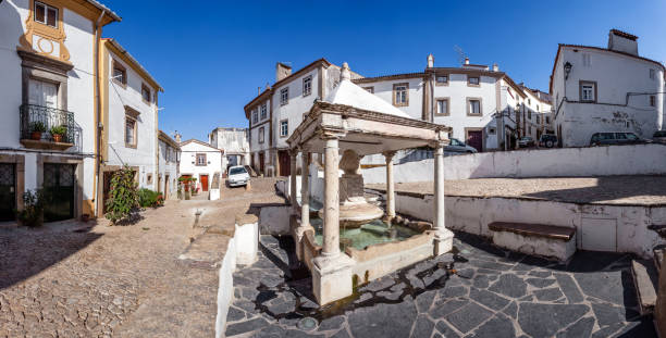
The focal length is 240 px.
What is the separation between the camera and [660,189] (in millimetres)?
6672

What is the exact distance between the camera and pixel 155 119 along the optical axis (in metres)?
15.9

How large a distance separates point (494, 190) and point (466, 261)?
16.2ft

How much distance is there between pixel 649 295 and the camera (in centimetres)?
346

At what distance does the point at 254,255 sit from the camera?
6.30 m

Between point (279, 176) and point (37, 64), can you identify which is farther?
point (279, 176)

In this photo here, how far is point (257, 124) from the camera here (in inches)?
1088

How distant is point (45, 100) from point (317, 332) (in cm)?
1311

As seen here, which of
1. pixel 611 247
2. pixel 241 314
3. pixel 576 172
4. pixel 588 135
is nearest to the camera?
pixel 241 314

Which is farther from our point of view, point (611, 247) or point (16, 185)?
point (16, 185)

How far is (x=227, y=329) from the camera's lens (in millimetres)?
3572

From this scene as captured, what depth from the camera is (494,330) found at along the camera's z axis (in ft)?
11.0

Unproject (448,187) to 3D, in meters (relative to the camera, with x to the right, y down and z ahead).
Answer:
(5.23, 0.83, 11.02)

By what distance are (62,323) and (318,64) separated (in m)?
19.7

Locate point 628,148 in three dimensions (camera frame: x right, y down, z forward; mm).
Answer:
(11789, -825, 9750)

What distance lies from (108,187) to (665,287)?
16.2 m

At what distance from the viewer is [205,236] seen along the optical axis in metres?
5.21

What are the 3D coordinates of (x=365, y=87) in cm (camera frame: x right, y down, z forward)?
(292, -743, 2223)

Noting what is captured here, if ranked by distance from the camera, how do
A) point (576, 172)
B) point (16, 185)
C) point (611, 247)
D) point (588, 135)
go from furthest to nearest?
point (588, 135) → point (576, 172) → point (16, 185) → point (611, 247)

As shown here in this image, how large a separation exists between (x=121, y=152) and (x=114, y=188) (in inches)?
145

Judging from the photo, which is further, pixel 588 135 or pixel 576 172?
pixel 588 135

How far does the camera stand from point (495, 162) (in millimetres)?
12602

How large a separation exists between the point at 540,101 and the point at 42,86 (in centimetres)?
4618
